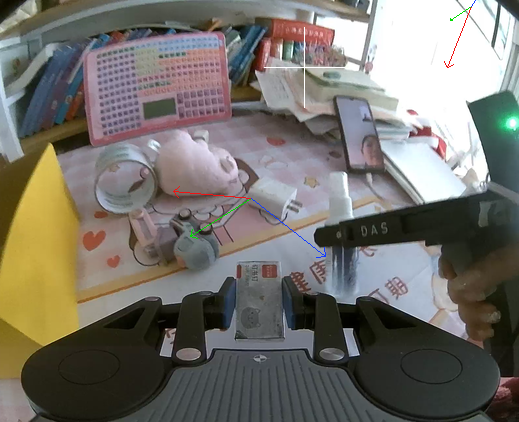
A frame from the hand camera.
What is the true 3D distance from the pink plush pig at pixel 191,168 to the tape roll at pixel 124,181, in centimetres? 14cm.
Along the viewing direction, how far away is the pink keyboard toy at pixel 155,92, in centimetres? 43cm.
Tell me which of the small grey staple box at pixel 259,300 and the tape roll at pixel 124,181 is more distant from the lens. The tape roll.
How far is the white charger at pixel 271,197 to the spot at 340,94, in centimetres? 29cm.
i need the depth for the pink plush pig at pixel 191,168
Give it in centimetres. 28cm.
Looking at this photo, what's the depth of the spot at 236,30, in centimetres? 48cm.
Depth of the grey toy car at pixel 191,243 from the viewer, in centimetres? 22cm.
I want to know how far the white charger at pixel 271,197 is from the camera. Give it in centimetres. 30cm.
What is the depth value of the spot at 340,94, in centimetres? 43cm.
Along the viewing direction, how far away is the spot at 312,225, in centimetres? 31cm.
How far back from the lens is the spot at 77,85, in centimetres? 39cm.
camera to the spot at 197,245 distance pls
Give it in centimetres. 22cm.
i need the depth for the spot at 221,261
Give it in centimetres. 25cm.
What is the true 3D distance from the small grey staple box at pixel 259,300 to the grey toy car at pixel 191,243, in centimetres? 11cm.
